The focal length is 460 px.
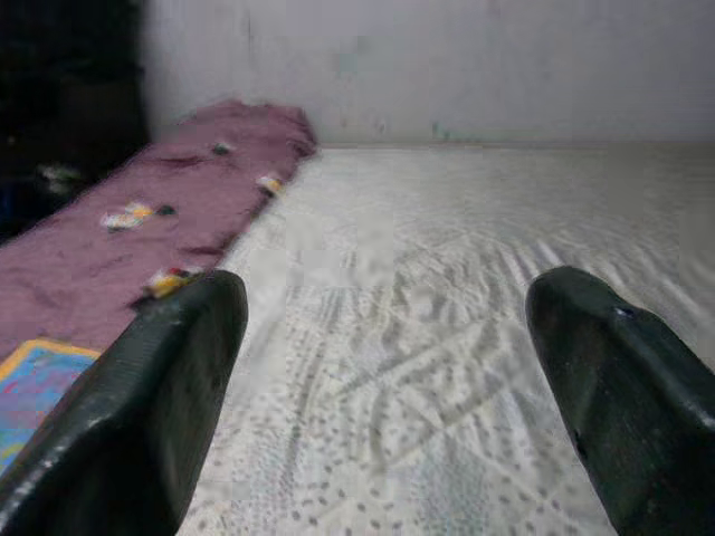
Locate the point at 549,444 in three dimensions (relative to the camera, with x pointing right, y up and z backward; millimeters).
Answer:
(168, -156, -404)

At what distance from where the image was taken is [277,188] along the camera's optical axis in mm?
1067

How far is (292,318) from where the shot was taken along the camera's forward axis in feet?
1.962

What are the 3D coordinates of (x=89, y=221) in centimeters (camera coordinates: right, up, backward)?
(-52.5, 9.3, -89.0)

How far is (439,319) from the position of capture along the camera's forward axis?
0.583 metres

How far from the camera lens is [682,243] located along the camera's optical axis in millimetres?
764

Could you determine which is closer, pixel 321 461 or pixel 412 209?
pixel 321 461

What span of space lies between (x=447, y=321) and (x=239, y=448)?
29.3 centimetres

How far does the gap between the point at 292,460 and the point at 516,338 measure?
0.297 m

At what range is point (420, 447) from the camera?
407 mm

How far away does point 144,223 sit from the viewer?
862mm

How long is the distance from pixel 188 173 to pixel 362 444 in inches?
35.81

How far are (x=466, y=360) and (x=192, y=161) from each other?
0.942 meters

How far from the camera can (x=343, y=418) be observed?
1.449 feet

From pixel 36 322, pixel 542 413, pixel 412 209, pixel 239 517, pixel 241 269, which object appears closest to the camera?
pixel 239 517

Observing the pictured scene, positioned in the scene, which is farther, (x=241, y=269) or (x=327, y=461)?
(x=241, y=269)

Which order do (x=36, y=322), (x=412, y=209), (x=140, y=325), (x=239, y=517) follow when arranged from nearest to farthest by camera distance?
(x=140, y=325) → (x=239, y=517) → (x=36, y=322) → (x=412, y=209)

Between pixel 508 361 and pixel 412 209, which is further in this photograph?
pixel 412 209

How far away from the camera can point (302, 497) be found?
36.9 centimetres

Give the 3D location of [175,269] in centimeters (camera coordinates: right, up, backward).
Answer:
(-27.5, -0.1, -68.5)

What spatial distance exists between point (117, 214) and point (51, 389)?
1.773 feet

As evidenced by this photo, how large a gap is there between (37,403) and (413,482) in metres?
0.357

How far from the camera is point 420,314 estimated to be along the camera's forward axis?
59.8cm
